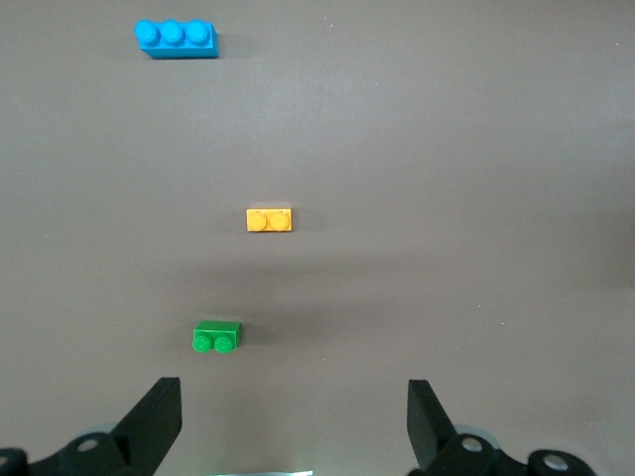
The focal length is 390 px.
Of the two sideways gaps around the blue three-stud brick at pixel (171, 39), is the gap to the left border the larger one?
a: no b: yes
a
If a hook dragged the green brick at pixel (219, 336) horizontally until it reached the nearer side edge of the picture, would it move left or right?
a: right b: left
b
